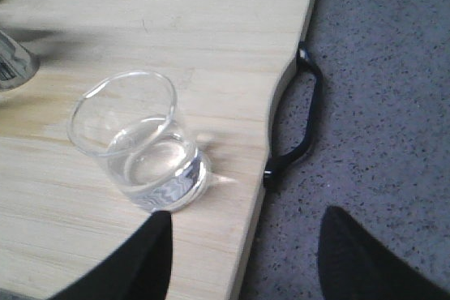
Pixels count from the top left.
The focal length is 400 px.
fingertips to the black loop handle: 10.0 centimeters
